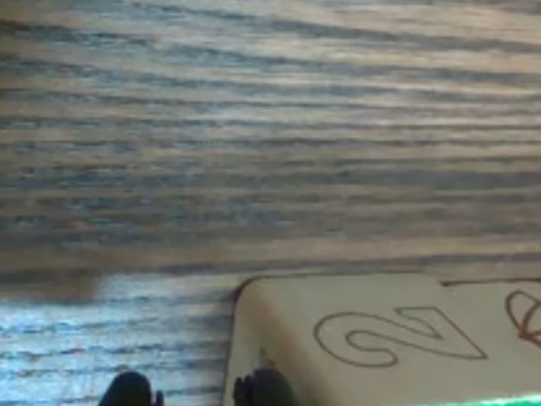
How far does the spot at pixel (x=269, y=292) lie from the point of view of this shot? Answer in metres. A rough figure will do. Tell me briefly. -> Depth: 0.11 metres.
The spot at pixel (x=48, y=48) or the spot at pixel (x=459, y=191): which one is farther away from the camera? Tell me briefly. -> I'd go with the spot at pixel (x=459, y=191).
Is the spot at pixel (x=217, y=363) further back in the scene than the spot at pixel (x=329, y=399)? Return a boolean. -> true
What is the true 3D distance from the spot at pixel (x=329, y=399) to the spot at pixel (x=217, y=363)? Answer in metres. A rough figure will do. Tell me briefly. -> About 0.03 metres apart.
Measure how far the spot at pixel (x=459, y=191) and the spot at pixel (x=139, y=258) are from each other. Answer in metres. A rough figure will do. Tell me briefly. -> Around 0.05 metres.
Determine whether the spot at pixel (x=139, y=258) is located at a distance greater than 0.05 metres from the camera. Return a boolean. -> true
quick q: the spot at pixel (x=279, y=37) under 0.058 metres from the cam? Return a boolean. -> false
